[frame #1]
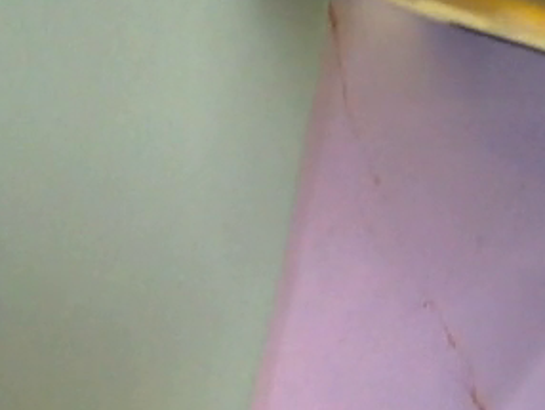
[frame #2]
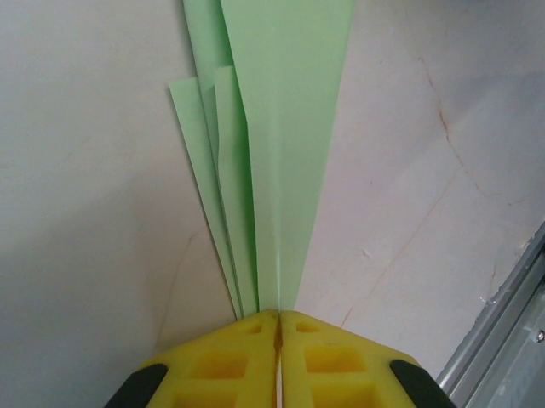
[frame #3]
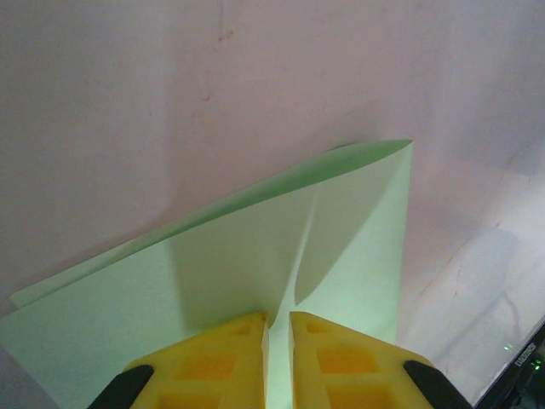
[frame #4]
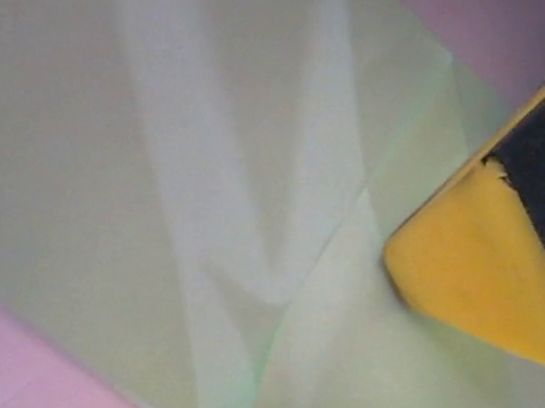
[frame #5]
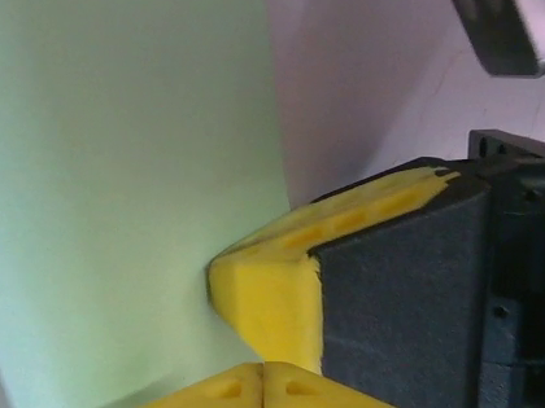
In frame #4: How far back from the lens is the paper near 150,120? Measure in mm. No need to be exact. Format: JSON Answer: {"estimate_mm": 104}
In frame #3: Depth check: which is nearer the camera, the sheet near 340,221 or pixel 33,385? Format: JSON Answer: {"estimate": "pixel 33,385"}
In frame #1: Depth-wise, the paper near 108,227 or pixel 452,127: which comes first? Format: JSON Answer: {"estimate": "paper near 108,227"}
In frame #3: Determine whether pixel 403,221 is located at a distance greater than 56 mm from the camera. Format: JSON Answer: {"estimate": true}
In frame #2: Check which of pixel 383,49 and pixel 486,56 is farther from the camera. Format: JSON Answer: {"estimate": "pixel 486,56"}
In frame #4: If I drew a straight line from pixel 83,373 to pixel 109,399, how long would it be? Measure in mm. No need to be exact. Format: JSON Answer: {"estimate_mm": 7}
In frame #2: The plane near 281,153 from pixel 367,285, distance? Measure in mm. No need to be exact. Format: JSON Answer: {"estimate_mm": 61}
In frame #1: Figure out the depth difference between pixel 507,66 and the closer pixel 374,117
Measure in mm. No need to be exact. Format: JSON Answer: {"estimate_mm": 23}
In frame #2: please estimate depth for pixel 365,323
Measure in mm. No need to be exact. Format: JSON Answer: {"estimate_mm": 121}
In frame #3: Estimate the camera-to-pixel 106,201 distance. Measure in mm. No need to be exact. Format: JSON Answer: {"estimate_mm": 60}
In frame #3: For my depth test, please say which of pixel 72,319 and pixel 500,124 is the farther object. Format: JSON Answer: {"estimate": "pixel 500,124"}
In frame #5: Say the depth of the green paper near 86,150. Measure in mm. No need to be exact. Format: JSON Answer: {"estimate_mm": 105}
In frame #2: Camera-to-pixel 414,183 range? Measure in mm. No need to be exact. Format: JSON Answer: {"estimate_mm": 122}
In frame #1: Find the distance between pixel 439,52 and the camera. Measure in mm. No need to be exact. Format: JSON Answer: {"estimate_mm": 115}
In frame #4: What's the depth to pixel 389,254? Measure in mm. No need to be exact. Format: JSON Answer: {"estimate_mm": 109}
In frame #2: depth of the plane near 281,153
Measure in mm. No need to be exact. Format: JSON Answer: {"estimate_mm": 86}
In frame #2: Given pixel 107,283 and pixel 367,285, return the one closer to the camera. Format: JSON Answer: {"estimate": "pixel 107,283"}
